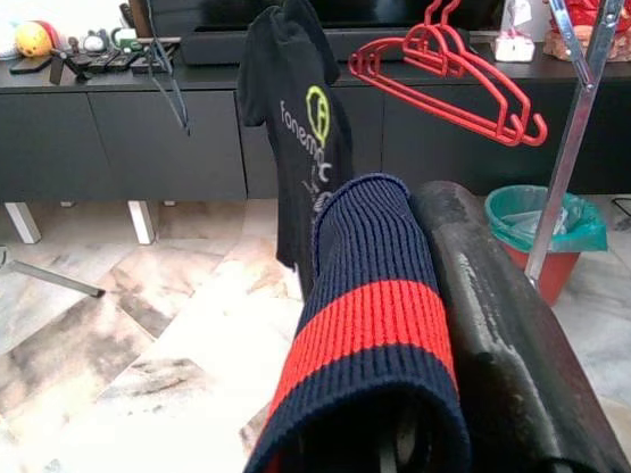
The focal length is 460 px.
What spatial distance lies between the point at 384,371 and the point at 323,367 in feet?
0.036

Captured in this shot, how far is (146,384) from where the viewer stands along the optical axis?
1.095 meters

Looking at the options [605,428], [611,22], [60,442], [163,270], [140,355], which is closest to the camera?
[605,428]

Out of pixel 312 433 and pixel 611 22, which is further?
pixel 611 22

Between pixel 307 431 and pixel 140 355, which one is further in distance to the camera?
pixel 140 355

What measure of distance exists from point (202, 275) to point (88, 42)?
32.24 inches

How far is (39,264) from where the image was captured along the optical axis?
149.4 centimetres

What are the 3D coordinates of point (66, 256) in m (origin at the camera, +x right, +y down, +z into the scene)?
(-0.803, 0.063, 1.520)

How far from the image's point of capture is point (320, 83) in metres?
0.629

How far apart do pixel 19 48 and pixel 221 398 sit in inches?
48.16

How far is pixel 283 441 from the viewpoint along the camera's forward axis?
0.243 feet

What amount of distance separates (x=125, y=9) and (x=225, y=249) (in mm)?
795

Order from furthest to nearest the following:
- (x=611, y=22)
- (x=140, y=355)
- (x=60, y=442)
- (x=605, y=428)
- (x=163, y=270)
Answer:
(x=163, y=270) > (x=140, y=355) > (x=60, y=442) > (x=611, y=22) > (x=605, y=428)

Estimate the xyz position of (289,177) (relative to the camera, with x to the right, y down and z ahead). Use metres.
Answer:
(-0.044, -0.102, 0.800)

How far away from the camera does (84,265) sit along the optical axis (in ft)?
4.840

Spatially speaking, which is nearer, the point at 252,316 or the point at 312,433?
the point at 312,433

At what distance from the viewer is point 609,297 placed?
4.139ft

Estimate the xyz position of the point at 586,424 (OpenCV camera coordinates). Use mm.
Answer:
(44, 30, 74)

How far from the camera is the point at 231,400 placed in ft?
3.437

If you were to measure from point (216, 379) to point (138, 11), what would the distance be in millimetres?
1049

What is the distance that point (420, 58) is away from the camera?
2.259 ft

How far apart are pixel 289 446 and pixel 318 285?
0.027 metres

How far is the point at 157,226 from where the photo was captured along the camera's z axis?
1.633m
